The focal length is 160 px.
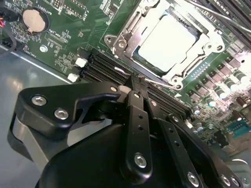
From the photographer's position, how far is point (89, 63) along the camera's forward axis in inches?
6.26

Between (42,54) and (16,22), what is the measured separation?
3.6cm

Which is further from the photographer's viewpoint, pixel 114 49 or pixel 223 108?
pixel 223 108

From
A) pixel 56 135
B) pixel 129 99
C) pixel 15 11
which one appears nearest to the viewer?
pixel 56 135

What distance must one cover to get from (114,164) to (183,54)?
0.126 m

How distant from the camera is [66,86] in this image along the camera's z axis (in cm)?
8.9

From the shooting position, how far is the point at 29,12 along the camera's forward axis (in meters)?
0.137

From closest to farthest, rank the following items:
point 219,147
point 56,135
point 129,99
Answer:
1. point 56,135
2. point 129,99
3. point 219,147

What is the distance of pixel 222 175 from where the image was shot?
8.0 centimetres

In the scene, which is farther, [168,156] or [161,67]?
[161,67]

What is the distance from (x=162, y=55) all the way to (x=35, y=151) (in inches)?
5.08

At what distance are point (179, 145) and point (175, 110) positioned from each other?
119 millimetres

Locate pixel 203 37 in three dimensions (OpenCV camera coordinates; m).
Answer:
(0.072, -0.051, 0.141)

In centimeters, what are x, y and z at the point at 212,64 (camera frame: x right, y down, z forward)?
(9.2, -3.0, 16.2)

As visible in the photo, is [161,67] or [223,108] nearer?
[161,67]

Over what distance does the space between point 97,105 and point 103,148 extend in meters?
0.042

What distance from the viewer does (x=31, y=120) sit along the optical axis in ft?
0.215

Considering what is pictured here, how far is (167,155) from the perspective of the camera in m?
0.077

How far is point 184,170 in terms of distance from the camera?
0.219ft

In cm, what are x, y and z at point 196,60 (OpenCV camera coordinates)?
(7.3, -3.3, 15.6)

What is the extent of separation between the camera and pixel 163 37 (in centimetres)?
14.1

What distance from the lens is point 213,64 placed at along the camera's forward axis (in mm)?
162

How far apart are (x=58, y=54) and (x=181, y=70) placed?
0.130m
